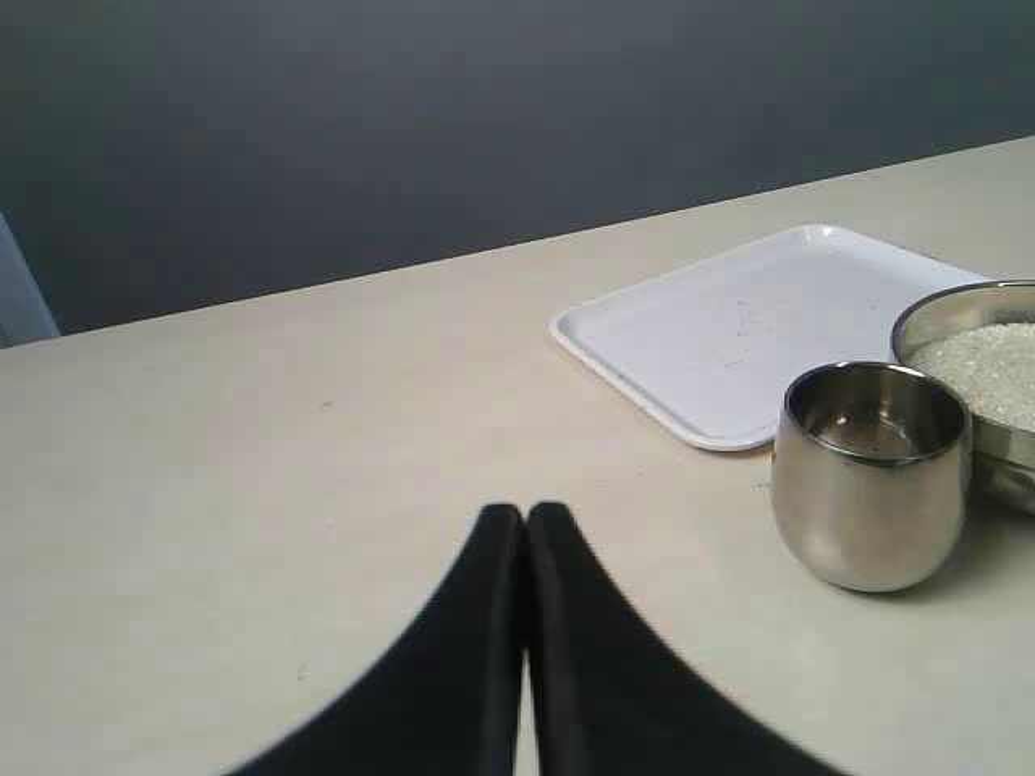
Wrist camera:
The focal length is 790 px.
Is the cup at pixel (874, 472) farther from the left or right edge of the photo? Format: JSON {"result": "left"}
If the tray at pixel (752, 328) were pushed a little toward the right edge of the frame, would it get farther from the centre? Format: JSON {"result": "yes"}
